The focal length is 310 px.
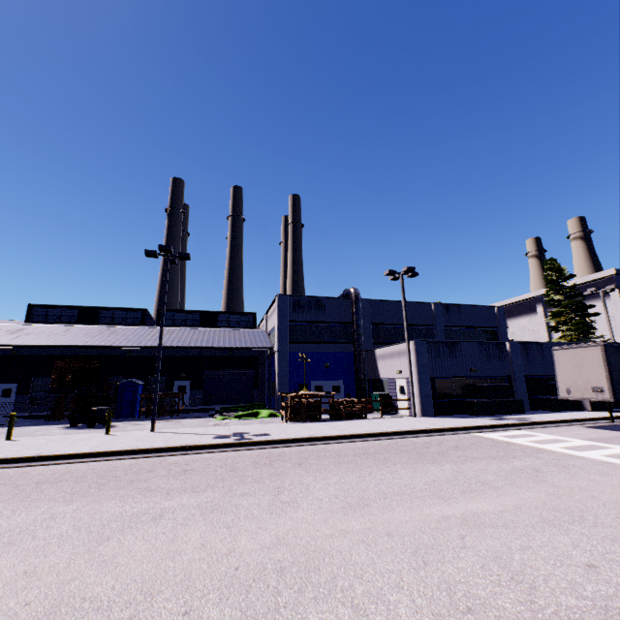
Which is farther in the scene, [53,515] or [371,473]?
[371,473]

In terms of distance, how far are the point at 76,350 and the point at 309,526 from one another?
105 feet

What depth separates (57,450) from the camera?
11.8 metres

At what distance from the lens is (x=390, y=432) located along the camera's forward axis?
14.6m

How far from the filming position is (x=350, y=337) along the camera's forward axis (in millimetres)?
28828

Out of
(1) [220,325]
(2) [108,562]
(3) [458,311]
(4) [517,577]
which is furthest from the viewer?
(1) [220,325]

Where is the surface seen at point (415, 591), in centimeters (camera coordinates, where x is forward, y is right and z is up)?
(395, 134, -358)

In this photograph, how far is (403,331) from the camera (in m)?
30.4

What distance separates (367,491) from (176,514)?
170 inches

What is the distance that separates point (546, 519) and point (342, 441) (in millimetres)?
8457

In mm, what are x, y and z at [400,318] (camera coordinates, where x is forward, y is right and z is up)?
(30562, 8930, -812)

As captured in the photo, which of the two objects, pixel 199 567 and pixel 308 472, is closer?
pixel 199 567

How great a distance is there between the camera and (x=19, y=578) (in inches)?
172

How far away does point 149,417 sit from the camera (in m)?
25.0

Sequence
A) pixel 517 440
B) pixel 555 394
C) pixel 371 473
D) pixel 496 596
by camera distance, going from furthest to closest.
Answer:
pixel 555 394
pixel 517 440
pixel 371 473
pixel 496 596

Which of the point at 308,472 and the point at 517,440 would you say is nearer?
the point at 308,472

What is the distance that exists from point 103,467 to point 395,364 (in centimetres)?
1881

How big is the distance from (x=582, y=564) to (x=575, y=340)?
32.3m

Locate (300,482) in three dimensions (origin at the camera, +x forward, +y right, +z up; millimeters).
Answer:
(8281, -246, -4619)

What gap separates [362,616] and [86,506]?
21.8 ft

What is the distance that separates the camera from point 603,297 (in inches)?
1070

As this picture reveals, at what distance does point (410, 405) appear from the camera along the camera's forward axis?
21453mm

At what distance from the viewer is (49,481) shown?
882 centimetres
